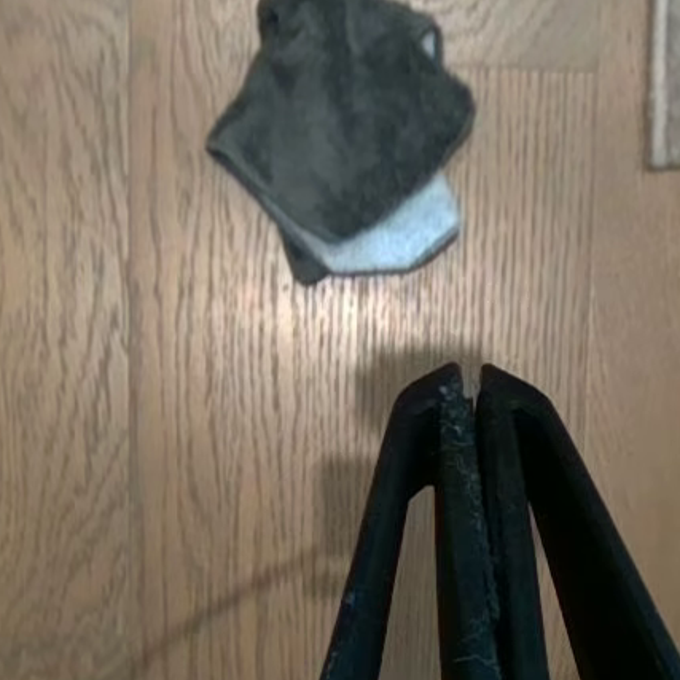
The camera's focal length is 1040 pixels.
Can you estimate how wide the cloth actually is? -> 11.8 cm.
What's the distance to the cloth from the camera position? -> 52.0 cm.
